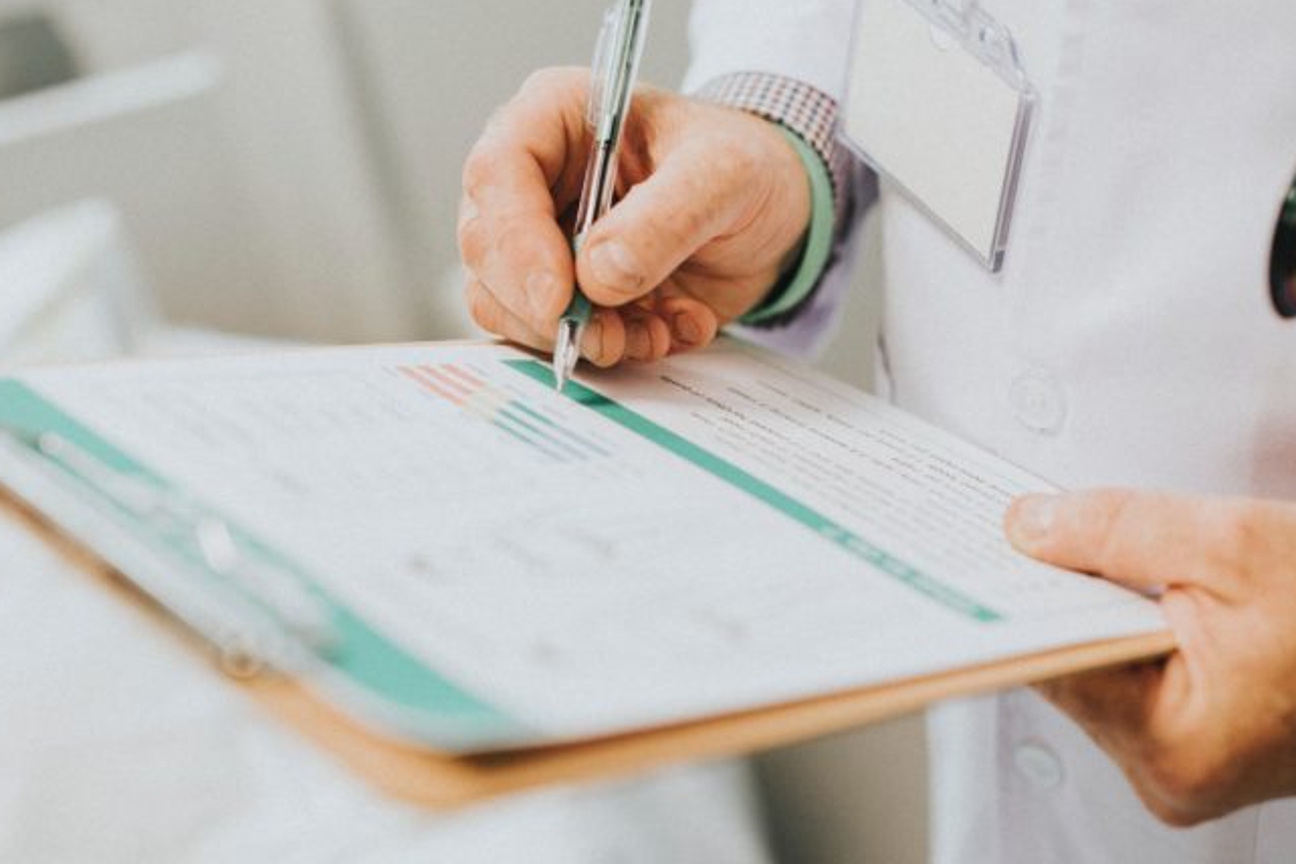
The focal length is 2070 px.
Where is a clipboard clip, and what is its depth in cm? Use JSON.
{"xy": [208, 546], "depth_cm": 47.1}
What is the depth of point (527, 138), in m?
0.66
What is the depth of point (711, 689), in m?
0.45
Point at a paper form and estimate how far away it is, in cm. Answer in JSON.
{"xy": [612, 521], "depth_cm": 51.9}
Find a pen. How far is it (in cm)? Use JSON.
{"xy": [604, 146], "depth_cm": 62.5}
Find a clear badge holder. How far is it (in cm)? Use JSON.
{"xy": [937, 103], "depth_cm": 64.4}
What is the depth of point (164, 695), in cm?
86.8
